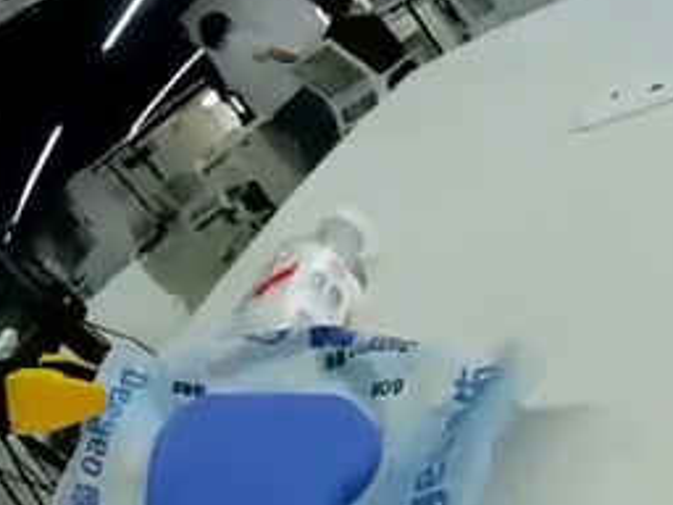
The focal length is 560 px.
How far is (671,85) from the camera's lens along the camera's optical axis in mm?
309

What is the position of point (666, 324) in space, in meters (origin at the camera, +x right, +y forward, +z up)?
(0.112, 0.166, -0.021)

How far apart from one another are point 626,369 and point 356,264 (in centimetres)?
20.0

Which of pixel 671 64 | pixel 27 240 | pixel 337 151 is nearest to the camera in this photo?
pixel 671 64

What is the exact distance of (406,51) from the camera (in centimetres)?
296.2

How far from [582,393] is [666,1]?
528 millimetres

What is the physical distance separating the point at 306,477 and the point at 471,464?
6.6 centimetres

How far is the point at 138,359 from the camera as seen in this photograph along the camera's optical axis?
273 mm

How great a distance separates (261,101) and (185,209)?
1.656m

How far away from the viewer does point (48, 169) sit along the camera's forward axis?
5010 mm

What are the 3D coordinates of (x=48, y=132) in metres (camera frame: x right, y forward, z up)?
(-2.897, 4.979, 1.308)

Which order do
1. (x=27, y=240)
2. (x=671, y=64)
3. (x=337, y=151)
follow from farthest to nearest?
(x=27, y=240), (x=337, y=151), (x=671, y=64)

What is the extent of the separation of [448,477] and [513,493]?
46 millimetres

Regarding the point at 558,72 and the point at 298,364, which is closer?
the point at 298,364

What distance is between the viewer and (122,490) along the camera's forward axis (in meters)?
0.227

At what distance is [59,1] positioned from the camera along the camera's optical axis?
12.066ft

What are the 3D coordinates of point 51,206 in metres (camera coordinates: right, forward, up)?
(-2.839, 5.019, 0.571)

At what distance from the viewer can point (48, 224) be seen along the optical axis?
16.376ft

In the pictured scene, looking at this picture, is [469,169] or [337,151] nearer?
[469,169]

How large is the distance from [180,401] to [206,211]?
4.753m

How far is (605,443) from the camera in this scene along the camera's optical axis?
146mm

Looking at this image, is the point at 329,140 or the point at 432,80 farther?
the point at 329,140

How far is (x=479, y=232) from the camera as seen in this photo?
0.313 meters
